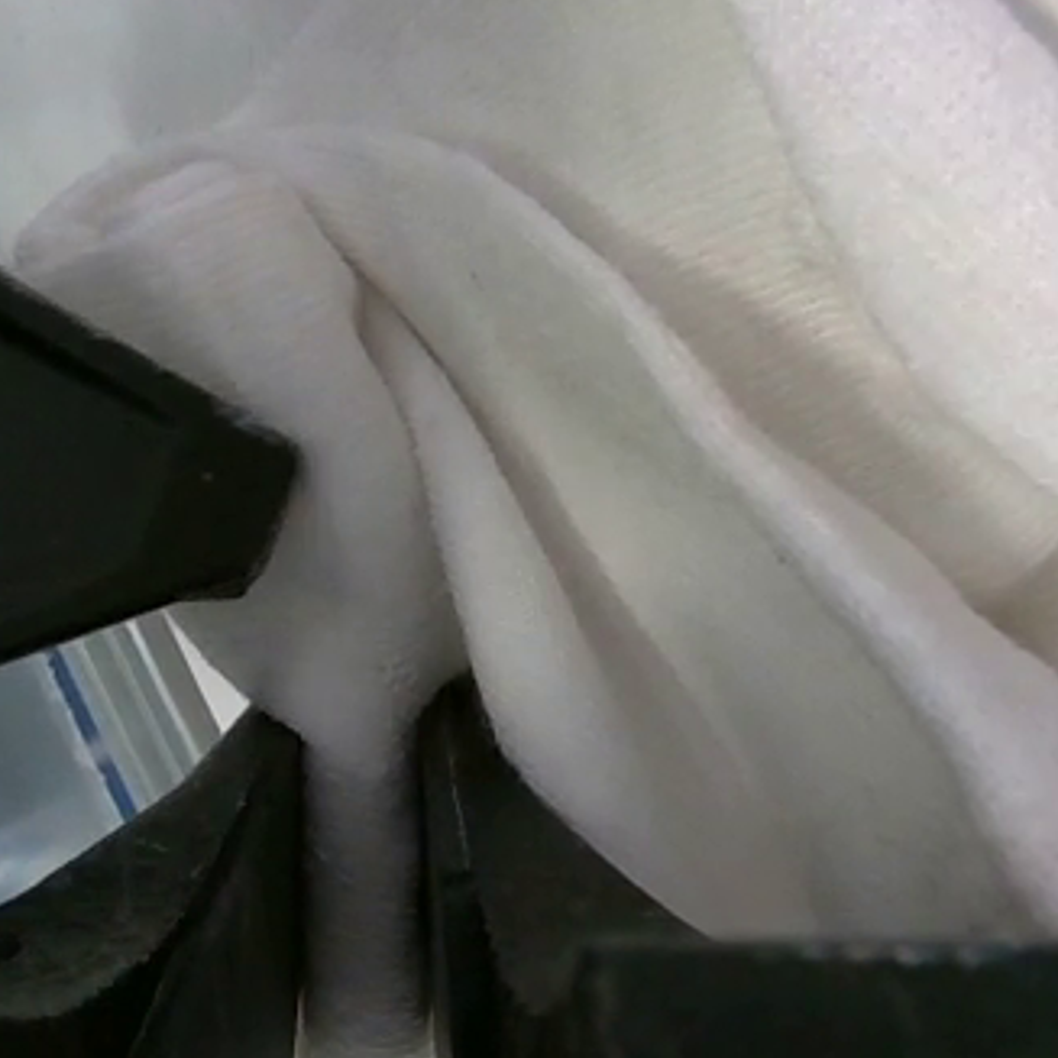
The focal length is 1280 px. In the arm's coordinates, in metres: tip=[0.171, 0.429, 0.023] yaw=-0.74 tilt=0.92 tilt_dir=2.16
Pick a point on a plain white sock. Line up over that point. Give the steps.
Plain white sock: pixel (813, 328)
Going straight down, the gripper lands at: (456, 655)
Error right in the image ≈ 0.037 m
Error up in the image ≈ 0.061 m
Image right, in the arm's axes = (cos(yaw), sin(yaw)) = (cos(-0.74), sin(-0.74)) = (0.738, -0.674)
Image up, in the arm's axes = (-sin(yaw), cos(yaw)) = (0.674, 0.738)
Move = error right × image right + error up × image up = 0.037 × (0.738, -0.674) + 0.061 × (0.674, 0.738) = (0.068, 0.020) m
Target = tip + move = (0.171, 0.429) + (0.068, 0.020) = (0.239, 0.449) m
Length of the move = √(0.068² + 0.020²) = 0.071 m
Lined up before the move (within 0.02 m)? 0.071 ≥ 0.02, so no
